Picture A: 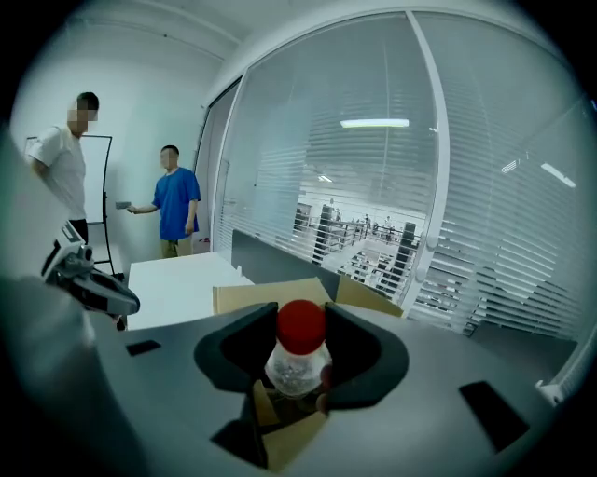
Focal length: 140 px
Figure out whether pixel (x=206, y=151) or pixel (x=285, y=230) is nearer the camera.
pixel (x=285, y=230)
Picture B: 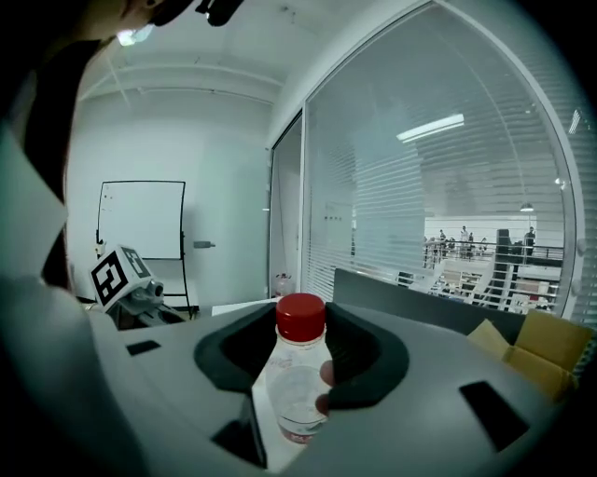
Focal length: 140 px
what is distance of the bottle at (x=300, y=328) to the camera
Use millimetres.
86 millimetres
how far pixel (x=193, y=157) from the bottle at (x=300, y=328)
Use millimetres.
2072 millimetres
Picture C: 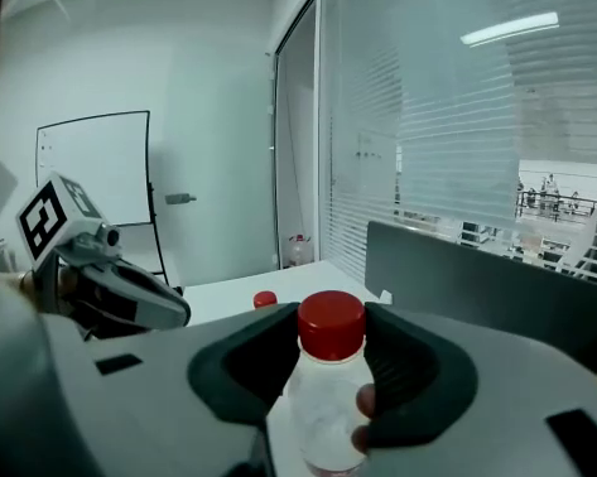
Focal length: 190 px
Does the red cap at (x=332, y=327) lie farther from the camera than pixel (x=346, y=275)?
nope
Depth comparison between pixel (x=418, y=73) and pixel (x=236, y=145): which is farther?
pixel (x=236, y=145)
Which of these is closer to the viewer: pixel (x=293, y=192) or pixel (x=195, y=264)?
pixel (x=195, y=264)
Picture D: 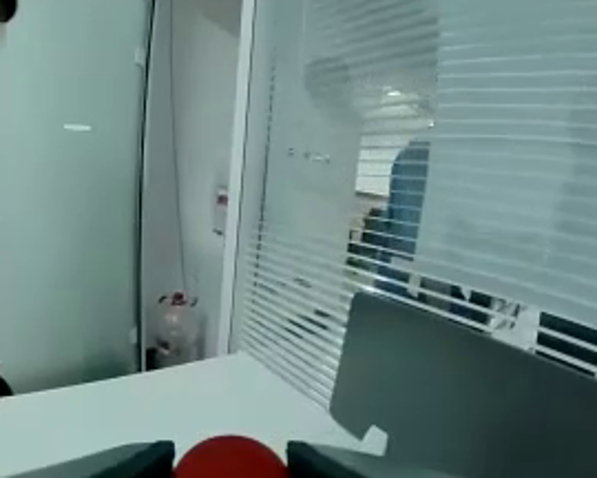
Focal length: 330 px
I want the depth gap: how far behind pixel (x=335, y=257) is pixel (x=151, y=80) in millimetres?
816 millimetres
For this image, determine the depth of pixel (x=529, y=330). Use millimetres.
404 millimetres
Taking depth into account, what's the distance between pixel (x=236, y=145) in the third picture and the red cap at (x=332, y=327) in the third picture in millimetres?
1701 millimetres
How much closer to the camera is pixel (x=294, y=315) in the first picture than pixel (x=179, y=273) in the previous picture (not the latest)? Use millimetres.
1475 millimetres
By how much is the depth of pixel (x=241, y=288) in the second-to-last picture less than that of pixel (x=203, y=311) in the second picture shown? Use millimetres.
690 millimetres
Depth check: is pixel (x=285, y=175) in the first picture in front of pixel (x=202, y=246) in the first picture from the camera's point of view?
yep
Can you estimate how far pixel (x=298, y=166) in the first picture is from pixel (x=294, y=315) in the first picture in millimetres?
604 millimetres
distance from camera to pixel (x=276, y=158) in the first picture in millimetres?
649 millimetres
